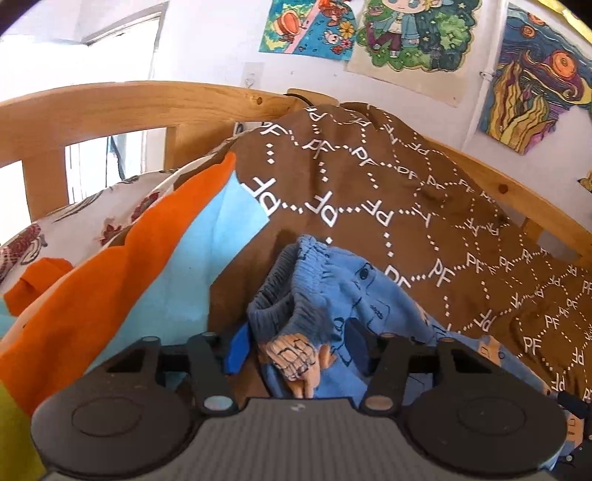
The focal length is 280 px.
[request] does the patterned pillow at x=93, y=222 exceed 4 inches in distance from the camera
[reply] yes
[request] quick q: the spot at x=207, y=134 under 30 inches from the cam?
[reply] yes
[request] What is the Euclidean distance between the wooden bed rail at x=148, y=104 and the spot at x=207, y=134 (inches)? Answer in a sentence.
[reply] The actual distance between the wooden bed rail at x=148, y=104 and the spot at x=207, y=134 is close to 4.5 inches.
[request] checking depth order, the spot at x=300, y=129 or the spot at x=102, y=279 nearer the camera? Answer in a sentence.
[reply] From the camera's viewpoint, the closer of the spot at x=300, y=129 and the spot at x=102, y=279 is the spot at x=102, y=279.
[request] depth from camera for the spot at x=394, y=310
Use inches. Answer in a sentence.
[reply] As far as I can tell, the spot at x=394, y=310 is 8.4 inches from the camera.
